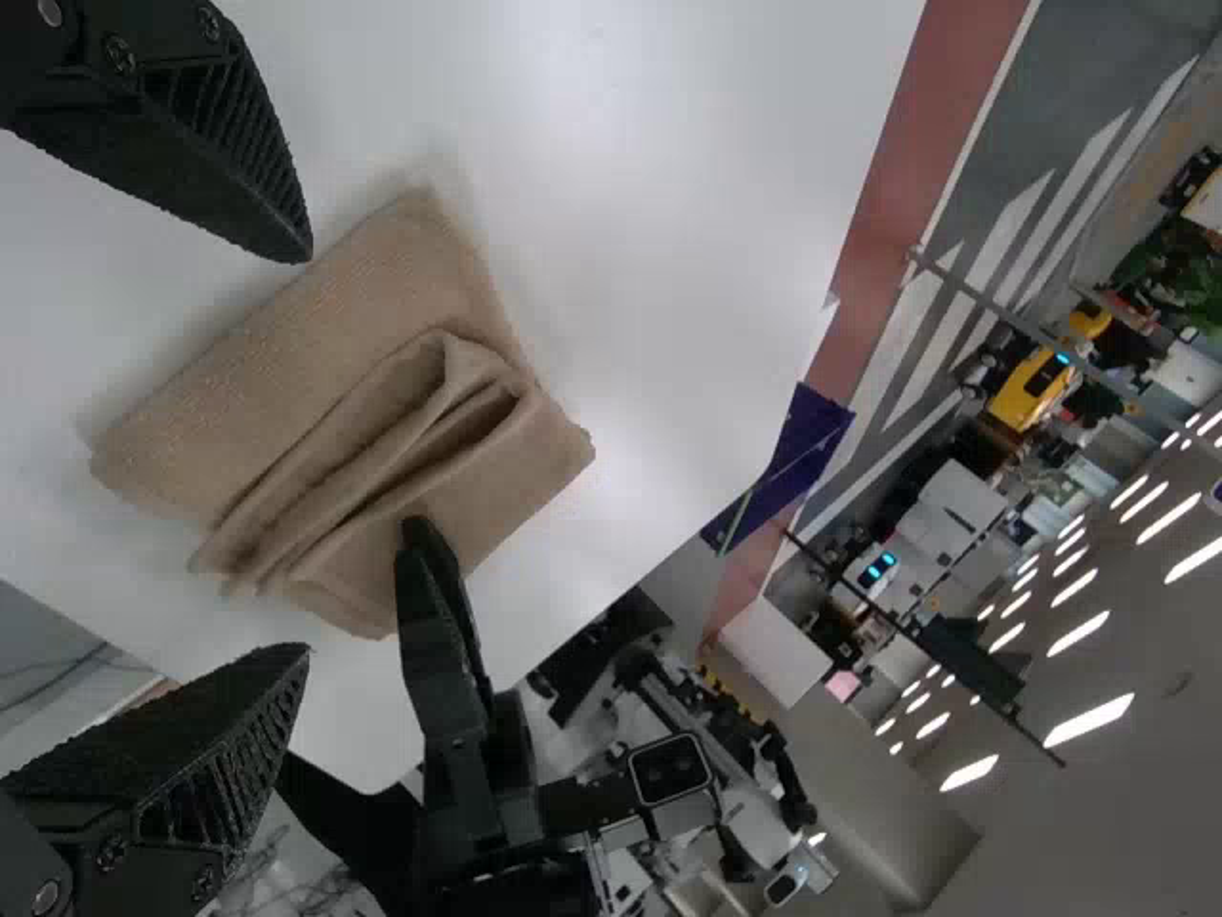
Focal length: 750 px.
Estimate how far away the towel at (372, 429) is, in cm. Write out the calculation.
Physical size ≈ 18.8 cm
Endpoints: (201, 568), (506, 323)
Size in pixels = √((506 − 201)² + (568 − 323)²) = 391 px
Distance from the camera = focal length × physical size ÷ size in pixels = 750 × 18.8 ÷ 391 = 36.1 cm
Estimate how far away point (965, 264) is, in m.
4.31
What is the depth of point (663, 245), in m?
0.46
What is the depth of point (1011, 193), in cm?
401.2
